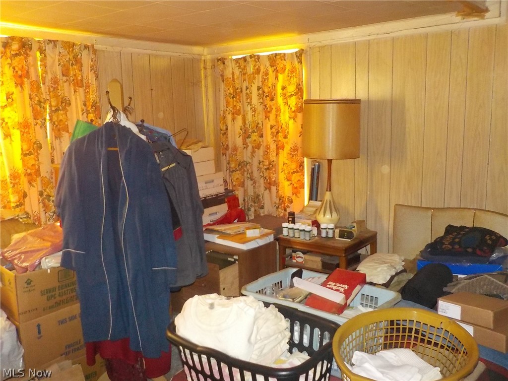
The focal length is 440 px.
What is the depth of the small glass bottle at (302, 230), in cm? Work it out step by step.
Opposite edges: (303, 224), (301, 239)
Actual size ~ 10.8 cm
Apparent size = sqrt((303 - 301)**2 + (239 - 224)**2) = 15 px
Depth = focal length * actual size / apparent size = 440 * 10.8 / 15 = 316.8 cm
